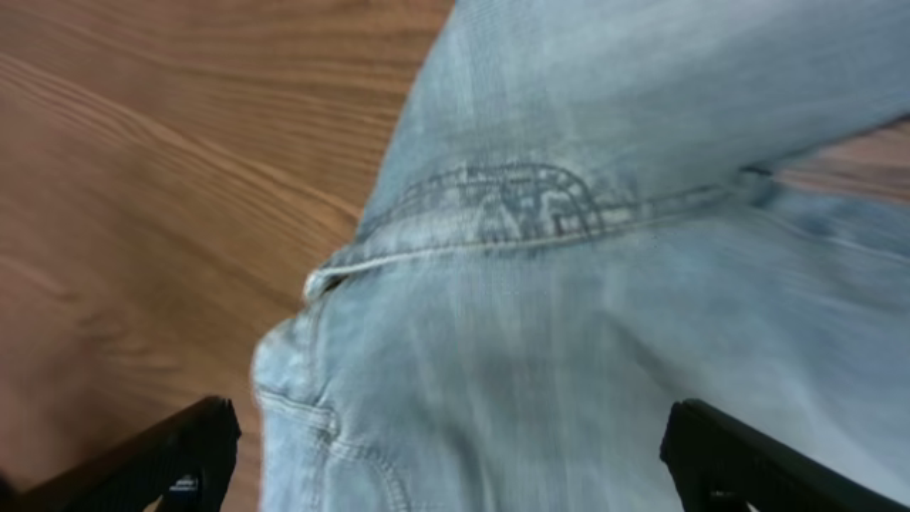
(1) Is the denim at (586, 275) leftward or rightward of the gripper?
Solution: right
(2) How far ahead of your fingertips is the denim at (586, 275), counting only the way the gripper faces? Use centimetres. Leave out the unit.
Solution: 9.3
